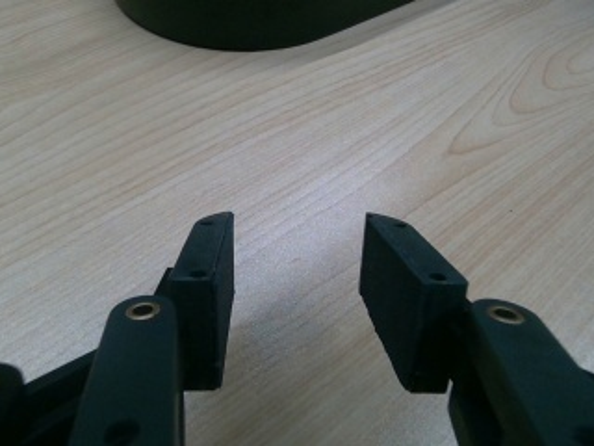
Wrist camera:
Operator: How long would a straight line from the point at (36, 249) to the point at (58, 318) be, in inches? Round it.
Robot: 1
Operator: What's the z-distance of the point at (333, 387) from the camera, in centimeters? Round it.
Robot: 11
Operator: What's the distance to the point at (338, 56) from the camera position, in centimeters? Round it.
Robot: 20
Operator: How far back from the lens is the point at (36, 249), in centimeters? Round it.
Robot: 13
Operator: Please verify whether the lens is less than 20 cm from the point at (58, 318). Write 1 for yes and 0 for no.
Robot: 1
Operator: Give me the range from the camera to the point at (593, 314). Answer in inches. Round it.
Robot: 5
